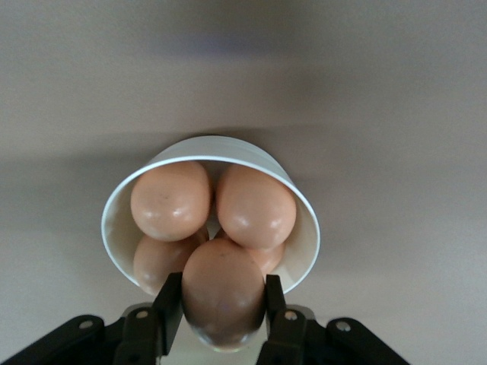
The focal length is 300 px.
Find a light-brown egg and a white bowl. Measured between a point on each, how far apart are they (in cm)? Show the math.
Light-brown egg: pixel (256, 205), depth ≈ 14.3 cm
White bowl: pixel (217, 151), depth ≈ 14.4 cm
Gap in the image plane ≈ 3.2 cm
Depth gap = 14.4 - 14.3 = 0.1 cm
Total distance = sqrt(gap in the image plane^2 + depth gap^2) = sqrt(3.2^2 + 0.1^2) = 3.2 cm
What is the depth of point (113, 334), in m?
0.111
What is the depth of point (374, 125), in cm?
17.3
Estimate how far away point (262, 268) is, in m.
0.172
